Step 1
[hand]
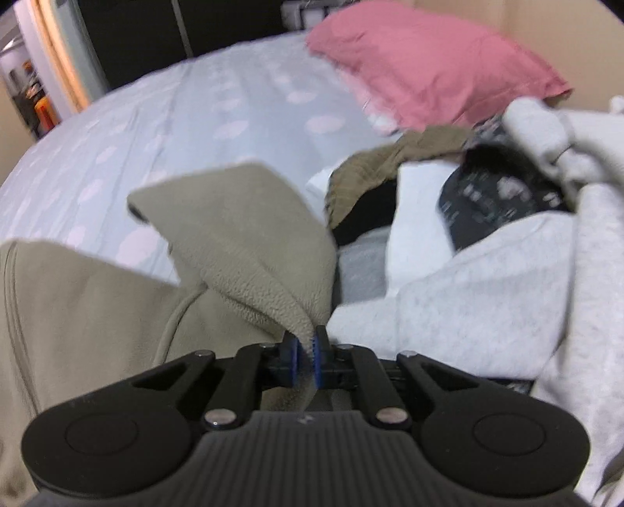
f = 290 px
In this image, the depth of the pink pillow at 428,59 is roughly 41.4 cm.
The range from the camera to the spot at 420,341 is 14.3 cm.
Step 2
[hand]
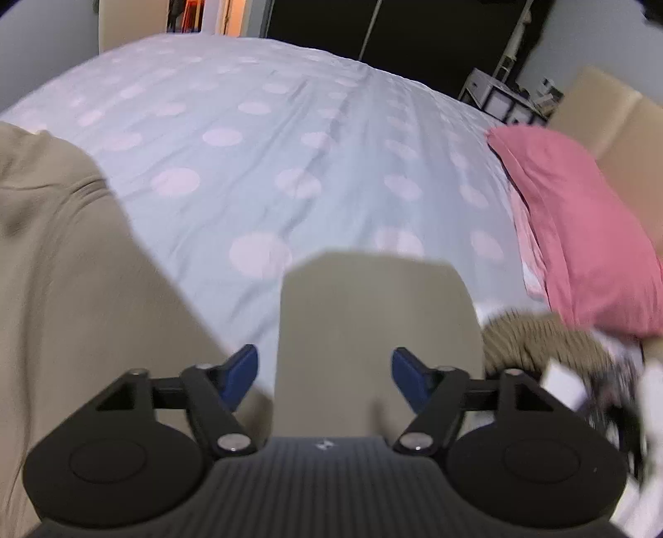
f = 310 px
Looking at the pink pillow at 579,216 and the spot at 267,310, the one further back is the pink pillow at 579,216.
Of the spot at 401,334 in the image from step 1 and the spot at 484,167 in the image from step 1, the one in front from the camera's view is the spot at 401,334 in the image from step 1.
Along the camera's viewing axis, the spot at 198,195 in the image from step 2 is 39.0 cm out.
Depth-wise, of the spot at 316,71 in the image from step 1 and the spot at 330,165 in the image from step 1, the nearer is the spot at 330,165 in the image from step 1.
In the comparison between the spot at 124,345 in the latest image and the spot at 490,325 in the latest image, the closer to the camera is the spot at 124,345 in the latest image.
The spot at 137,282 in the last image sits 19.8 cm from the camera.
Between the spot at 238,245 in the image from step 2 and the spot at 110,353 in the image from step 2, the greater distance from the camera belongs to the spot at 238,245 in the image from step 2.
